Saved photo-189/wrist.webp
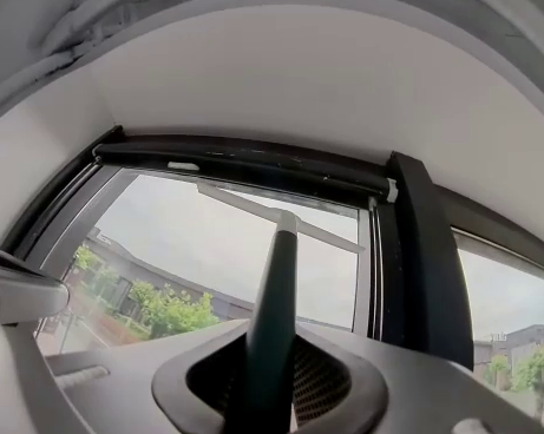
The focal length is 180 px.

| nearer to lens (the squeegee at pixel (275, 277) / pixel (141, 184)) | the squeegee at pixel (275, 277) |
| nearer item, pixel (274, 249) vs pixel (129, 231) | pixel (274, 249) |
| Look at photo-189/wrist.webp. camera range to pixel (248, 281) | 31.0 centimeters |
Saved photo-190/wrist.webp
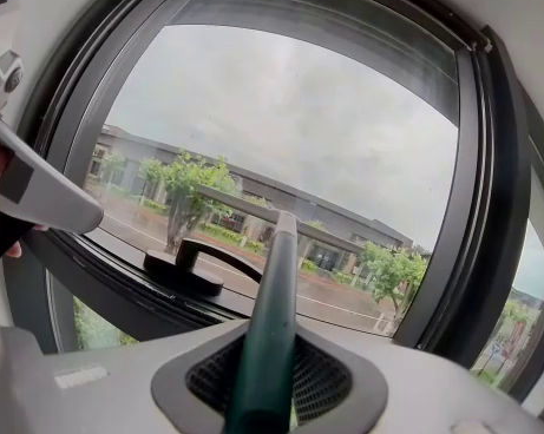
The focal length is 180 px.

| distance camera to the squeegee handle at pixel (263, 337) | 7.5 centimeters |
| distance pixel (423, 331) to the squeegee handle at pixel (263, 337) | 30.5 centimeters |
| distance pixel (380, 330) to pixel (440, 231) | 21.4 centimeters |
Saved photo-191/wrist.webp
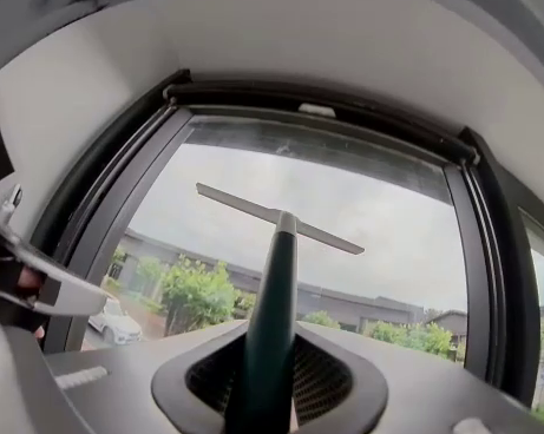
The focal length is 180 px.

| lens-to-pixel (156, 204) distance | 37.2 centimeters |
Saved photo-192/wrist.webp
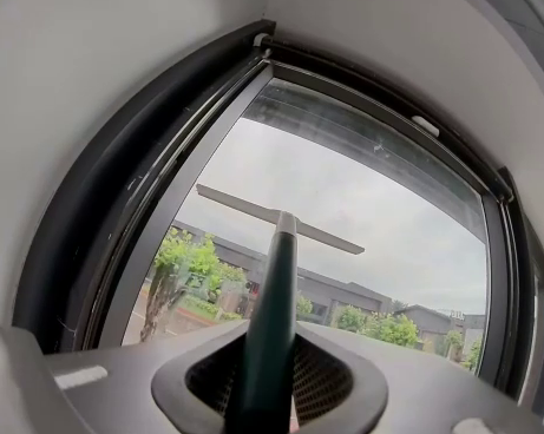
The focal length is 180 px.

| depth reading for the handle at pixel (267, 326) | 7.9 centimeters |
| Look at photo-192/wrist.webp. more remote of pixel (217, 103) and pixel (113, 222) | pixel (217, 103) |
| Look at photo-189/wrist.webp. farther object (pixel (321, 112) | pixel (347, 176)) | pixel (321, 112) |
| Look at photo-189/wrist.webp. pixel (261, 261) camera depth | 33.3 centimeters |
